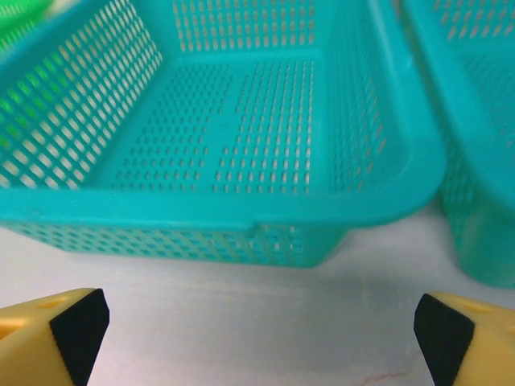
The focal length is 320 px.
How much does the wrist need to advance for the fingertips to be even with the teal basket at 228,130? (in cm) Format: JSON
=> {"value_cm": 21.9}
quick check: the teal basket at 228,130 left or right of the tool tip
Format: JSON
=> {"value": "left"}
